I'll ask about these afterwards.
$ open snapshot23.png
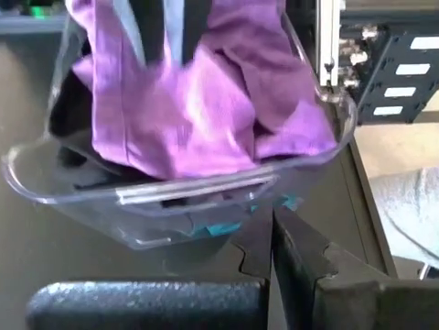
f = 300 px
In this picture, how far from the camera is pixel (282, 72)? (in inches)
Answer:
6 in
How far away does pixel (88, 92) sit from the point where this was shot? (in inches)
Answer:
6 in
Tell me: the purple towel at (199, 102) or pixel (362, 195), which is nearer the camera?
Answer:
the purple towel at (199, 102)
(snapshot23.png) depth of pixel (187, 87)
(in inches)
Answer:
6 in
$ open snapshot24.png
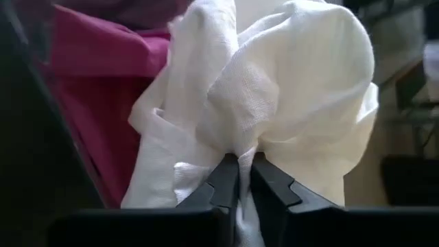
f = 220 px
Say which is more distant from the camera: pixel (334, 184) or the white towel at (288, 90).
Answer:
pixel (334, 184)
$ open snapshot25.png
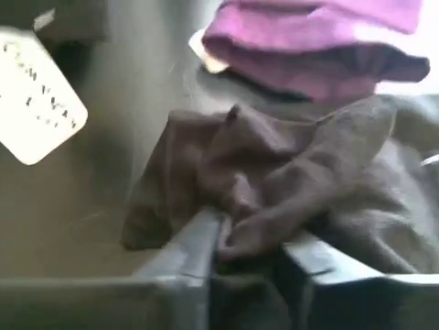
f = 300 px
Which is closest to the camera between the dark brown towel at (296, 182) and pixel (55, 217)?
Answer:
the dark brown towel at (296, 182)
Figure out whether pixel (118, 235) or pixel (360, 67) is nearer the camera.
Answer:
pixel (118, 235)
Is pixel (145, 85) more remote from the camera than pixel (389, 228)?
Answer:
yes
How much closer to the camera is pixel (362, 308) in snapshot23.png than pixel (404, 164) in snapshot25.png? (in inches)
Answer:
3 in
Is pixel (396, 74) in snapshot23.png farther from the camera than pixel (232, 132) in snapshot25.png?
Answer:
yes
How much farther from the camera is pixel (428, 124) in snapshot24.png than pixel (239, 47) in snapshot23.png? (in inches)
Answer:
104 in
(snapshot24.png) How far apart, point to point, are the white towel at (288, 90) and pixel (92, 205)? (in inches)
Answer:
6 in
